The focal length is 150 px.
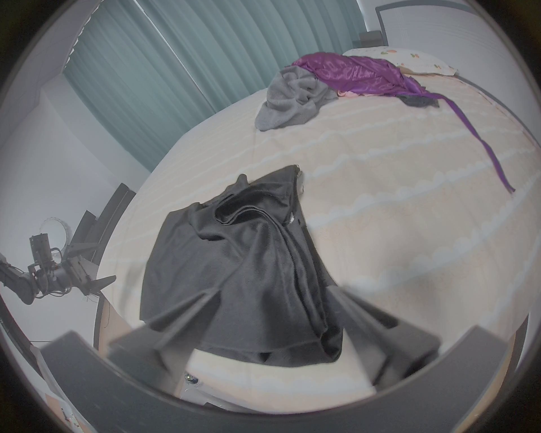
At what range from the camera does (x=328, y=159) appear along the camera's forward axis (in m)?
0.195

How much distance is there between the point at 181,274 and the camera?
16.8 cm

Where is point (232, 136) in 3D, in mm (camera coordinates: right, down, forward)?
(-121, -262, 431)

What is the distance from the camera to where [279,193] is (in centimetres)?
17.1

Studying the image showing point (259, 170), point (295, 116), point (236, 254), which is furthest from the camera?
point (295, 116)

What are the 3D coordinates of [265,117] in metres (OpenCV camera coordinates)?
(-0.011, -0.252, 0.327)

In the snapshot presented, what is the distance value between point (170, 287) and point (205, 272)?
0.072 m

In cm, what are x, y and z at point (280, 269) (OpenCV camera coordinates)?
(0.9, 4.8, 12.7)

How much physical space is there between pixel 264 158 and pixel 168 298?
0.275 m

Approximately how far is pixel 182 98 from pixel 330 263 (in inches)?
75.91

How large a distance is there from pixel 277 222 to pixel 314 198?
5.6cm

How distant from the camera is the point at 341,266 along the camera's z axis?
0.117 m

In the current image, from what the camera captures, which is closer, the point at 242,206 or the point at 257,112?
the point at 242,206

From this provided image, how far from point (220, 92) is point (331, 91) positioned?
4.587 feet

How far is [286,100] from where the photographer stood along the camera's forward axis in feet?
0.883

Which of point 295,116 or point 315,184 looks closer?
point 315,184

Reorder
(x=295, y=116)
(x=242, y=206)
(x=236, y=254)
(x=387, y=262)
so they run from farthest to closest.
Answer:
(x=295, y=116)
(x=242, y=206)
(x=236, y=254)
(x=387, y=262)

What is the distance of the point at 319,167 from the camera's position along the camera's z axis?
194 millimetres

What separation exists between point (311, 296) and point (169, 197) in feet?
1.456

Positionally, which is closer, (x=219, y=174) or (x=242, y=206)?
(x=242, y=206)

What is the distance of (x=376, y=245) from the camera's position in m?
0.112

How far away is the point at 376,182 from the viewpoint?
0.144m

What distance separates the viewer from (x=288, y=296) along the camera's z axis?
0.113 m
